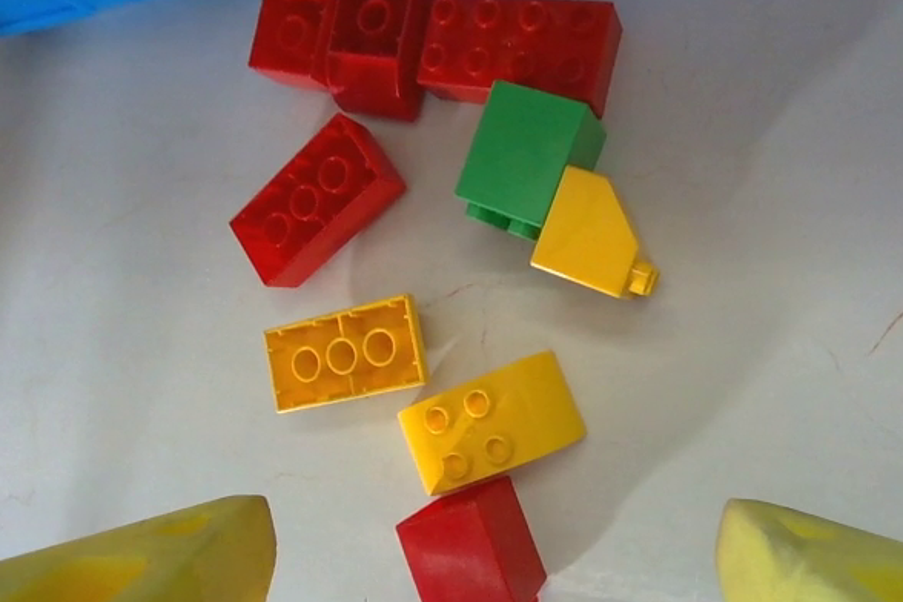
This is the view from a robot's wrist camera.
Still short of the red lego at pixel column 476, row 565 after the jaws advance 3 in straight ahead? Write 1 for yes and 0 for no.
0
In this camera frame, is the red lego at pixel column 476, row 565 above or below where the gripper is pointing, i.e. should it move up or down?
down
